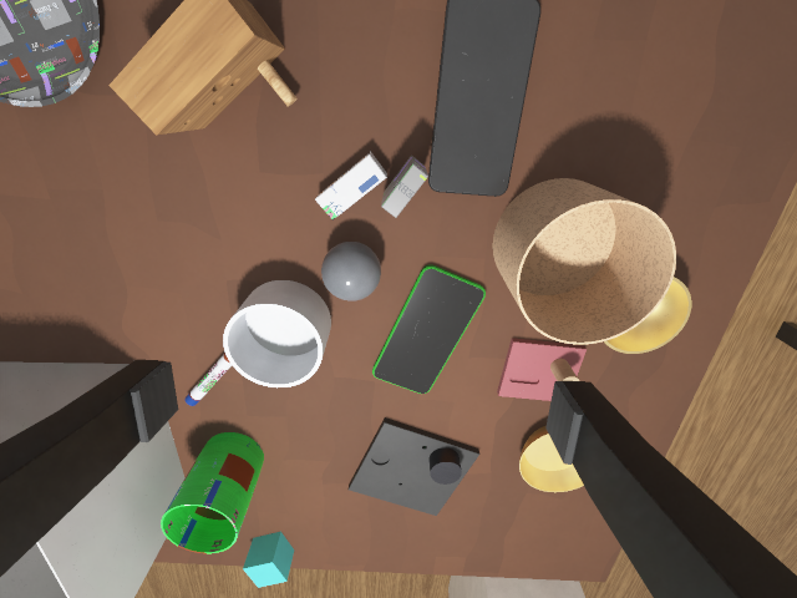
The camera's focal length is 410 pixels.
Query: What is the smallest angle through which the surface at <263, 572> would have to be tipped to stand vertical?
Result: 89°.
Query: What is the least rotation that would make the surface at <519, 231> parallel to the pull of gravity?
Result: 0°.
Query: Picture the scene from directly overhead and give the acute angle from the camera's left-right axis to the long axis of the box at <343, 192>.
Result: 37°.
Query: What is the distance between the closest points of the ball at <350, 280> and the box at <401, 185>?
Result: 0.045 metres.
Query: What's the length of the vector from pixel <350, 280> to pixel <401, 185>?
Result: 0.096 metres.
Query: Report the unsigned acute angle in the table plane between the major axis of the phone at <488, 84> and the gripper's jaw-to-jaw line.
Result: 88°.
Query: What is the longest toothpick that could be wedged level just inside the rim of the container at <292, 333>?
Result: 0.087 metres.
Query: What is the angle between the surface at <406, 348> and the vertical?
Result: 90°.
